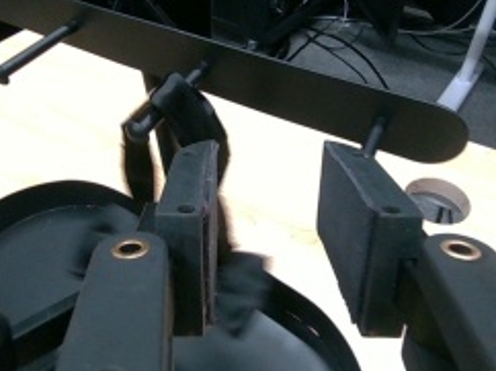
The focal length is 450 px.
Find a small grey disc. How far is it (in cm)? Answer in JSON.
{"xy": [437, 197], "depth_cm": 35.6}
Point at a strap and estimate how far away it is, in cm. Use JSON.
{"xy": [183, 111], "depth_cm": 15.2}
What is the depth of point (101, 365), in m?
0.049
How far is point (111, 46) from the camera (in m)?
0.186
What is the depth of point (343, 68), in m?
1.640
